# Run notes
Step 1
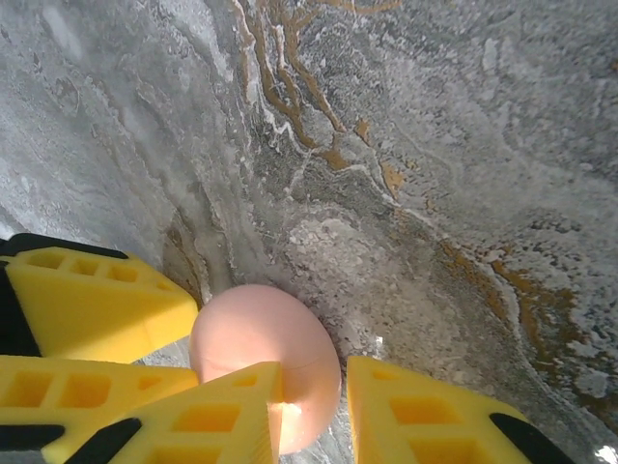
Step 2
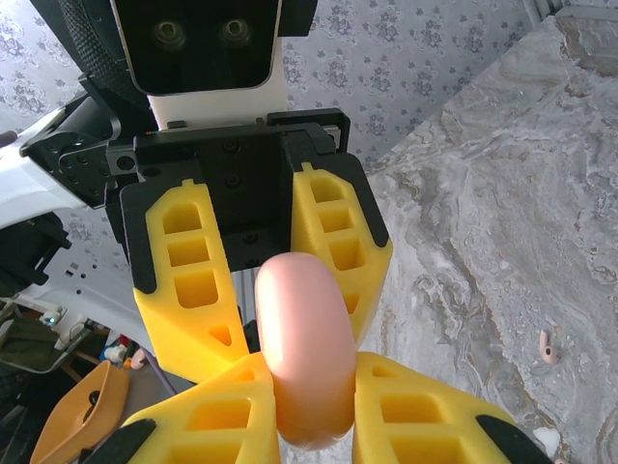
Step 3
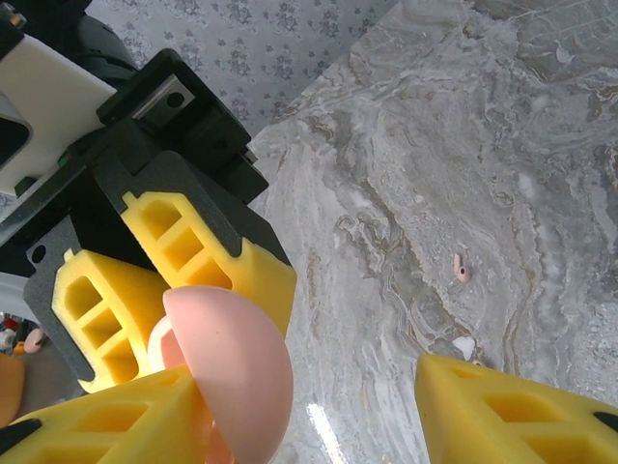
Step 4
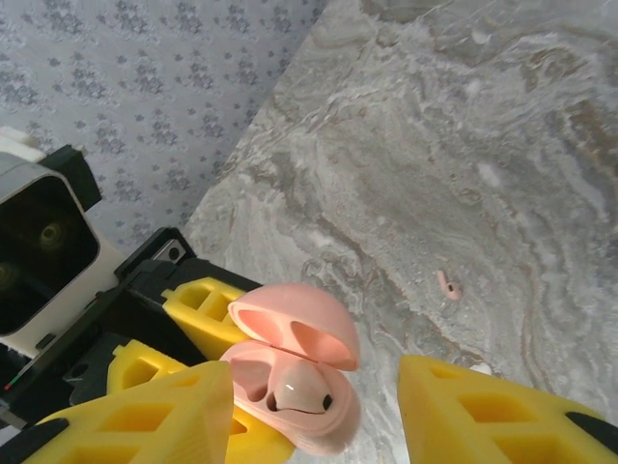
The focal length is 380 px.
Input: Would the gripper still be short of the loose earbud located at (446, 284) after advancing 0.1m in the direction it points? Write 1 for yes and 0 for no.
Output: 1
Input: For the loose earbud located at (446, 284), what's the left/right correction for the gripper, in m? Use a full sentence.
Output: Taken left-right from the claw, the loose earbud located at (446, 284) is located 0.121m to the right.
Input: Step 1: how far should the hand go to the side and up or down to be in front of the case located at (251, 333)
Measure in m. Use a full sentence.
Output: Before approaching the case located at (251, 333), the arm must first move 0.016m to the left and 0.006m up.
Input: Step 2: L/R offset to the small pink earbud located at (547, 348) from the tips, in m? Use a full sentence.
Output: The lateral shift required before the jaws line up with the small pink earbud located at (547, 348) is 0.218m to the right.
